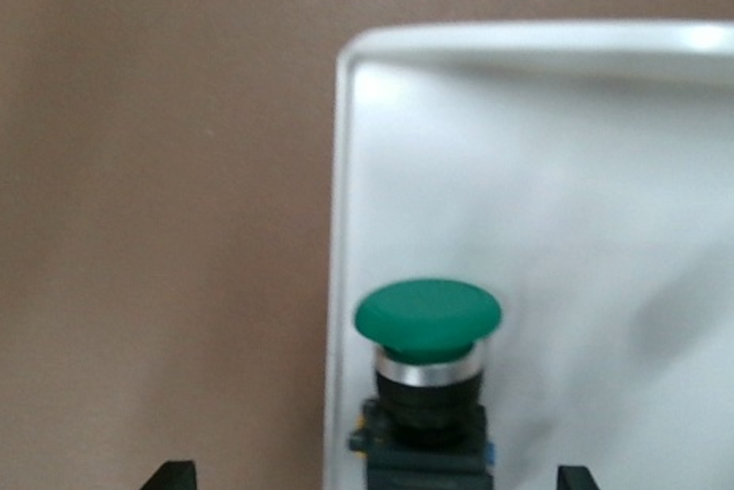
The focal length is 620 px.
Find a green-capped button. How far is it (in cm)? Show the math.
Pixel: (427, 319)
Opposite edges: (355, 321), (498, 321)
Apparent size = 498 - 355 = 143 px
Actual size ≈ 4.3 cm
Depth = focal length · actual size / apparent size = 620 · 4.3 / 143 = 18.6 cm
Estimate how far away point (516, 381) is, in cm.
22.3
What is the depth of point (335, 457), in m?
0.251
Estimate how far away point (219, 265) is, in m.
0.260
